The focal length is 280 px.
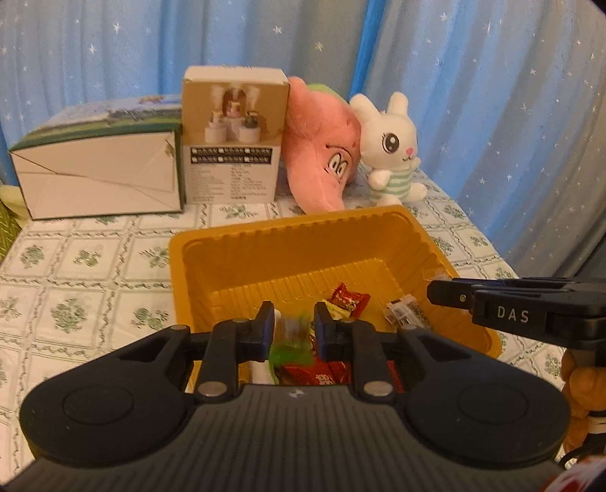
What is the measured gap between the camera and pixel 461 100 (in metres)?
0.564

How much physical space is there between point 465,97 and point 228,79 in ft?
1.968

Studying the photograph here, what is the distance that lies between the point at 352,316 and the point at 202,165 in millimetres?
269

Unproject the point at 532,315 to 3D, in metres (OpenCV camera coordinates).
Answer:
(0.118, 0.038, 0.100)

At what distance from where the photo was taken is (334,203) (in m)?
0.367

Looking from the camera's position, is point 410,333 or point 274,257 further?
point 274,257

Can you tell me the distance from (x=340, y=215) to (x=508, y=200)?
72.8 centimetres

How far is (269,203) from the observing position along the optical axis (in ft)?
1.389

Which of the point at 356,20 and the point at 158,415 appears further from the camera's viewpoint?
the point at 356,20

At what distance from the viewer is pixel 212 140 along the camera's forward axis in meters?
0.338

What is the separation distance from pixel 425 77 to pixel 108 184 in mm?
627

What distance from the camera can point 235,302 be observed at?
0.280 m

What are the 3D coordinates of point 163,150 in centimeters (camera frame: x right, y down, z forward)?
(-16.2, -10.9, 30.9)

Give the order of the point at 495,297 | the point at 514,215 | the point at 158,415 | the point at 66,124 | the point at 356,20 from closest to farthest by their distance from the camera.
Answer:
the point at 158,415 < the point at 495,297 < the point at 66,124 < the point at 356,20 < the point at 514,215

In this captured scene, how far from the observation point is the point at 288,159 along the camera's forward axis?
0.410 meters

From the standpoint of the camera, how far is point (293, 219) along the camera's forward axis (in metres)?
0.283

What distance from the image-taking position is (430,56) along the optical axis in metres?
0.457

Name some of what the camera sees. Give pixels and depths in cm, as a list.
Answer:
- counter (87, 273): 26.9 cm
- orange tray (303, 231): 28.7 cm
